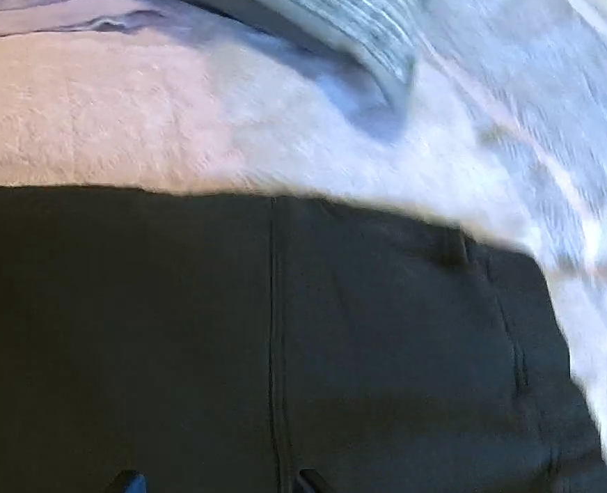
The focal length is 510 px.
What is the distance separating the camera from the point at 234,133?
0.303 metres

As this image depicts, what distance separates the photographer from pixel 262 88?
33.1 centimetres

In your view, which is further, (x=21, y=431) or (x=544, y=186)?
(x=544, y=186)

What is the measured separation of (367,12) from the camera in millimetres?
309

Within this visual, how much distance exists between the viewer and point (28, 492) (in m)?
0.142

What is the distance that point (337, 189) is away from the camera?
29.6 cm

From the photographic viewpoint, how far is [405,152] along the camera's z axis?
332 millimetres

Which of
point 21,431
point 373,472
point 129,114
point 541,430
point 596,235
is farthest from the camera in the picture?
point 596,235

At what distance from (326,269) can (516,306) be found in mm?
111

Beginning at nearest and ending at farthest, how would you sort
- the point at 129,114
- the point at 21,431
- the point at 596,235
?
the point at 21,431, the point at 129,114, the point at 596,235

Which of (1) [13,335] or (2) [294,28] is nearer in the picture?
(1) [13,335]

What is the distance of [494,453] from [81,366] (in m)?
0.178

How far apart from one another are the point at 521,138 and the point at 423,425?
0.287m

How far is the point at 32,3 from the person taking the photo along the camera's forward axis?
1.049 ft

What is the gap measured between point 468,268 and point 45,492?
0.229 meters

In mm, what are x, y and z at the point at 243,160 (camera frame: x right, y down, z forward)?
(-32, -49, 292)

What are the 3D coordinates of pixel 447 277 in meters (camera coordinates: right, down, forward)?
(0.075, 0.014, 0.263)

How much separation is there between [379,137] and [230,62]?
11.2cm

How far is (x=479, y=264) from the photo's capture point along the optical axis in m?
0.277

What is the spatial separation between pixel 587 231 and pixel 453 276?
0.166 meters

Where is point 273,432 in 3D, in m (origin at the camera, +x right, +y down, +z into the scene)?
(-0.010, 0.069, 0.184)

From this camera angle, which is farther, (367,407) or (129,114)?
(129,114)

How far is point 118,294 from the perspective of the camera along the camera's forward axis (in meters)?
0.204
